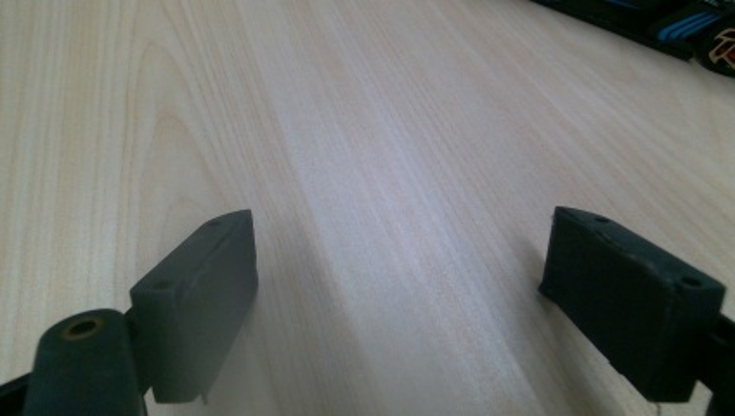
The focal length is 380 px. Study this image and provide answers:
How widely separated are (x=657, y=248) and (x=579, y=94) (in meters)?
0.086

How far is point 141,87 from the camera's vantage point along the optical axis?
14.3cm

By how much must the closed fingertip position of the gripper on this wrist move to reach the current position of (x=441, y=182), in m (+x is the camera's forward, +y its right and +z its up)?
(0.006, 0.014, 0.014)

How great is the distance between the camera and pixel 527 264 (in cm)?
10.5

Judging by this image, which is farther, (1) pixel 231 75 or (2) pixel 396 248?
(1) pixel 231 75

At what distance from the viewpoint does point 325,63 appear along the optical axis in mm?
147

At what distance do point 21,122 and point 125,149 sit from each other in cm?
4.5

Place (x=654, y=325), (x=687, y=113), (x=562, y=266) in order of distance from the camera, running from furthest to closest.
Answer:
1. (x=687, y=113)
2. (x=562, y=266)
3. (x=654, y=325)

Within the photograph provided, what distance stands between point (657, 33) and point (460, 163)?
0.099 meters

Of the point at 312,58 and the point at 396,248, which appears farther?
the point at 312,58

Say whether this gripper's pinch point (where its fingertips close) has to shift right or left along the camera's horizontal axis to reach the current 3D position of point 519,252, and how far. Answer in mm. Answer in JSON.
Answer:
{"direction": "right", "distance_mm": 34}

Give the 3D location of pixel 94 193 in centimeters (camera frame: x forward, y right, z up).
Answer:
(12.0, -8.7, 0.5)

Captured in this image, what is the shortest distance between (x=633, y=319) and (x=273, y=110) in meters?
0.120

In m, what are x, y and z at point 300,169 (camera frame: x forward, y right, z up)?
(0.123, -0.021, 0.013)

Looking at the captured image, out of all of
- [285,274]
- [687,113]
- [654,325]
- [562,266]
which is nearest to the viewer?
[654,325]

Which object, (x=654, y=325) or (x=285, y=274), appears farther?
(x=285, y=274)

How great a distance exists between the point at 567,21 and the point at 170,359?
18.1cm

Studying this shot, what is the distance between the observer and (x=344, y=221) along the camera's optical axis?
0.113 meters

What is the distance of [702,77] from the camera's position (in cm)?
13.8

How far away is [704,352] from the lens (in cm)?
6.1

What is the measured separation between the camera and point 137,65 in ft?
0.491

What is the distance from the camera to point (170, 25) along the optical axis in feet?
0.530

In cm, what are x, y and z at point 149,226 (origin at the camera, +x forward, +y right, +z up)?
(11.4, -6.6, -0.6)

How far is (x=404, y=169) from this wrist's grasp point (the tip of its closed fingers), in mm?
21

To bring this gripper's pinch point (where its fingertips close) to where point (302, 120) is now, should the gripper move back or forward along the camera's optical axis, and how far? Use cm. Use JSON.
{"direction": "forward", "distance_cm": 2.1}

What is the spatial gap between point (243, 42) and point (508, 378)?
15.2 centimetres

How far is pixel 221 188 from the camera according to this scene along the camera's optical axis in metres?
0.120
